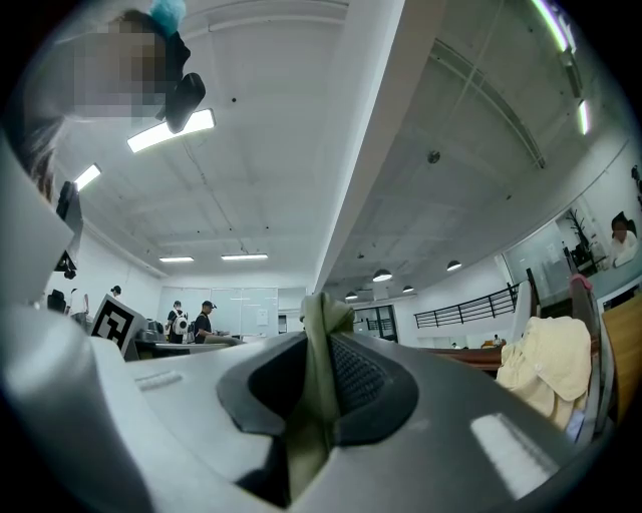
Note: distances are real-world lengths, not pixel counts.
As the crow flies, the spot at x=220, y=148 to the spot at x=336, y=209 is 2.32 metres.
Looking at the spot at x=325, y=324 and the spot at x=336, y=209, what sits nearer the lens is the spot at x=325, y=324.
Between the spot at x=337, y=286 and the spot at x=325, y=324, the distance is 6.65 metres.
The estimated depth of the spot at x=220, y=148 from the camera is 1.96 metres.
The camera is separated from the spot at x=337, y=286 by 6.59 metres.
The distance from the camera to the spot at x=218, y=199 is 2.97 metres.
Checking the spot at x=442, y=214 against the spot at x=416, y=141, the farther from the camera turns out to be the spot at x=442, y=214.
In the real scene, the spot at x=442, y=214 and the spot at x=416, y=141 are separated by 2.54 metres, point to point.
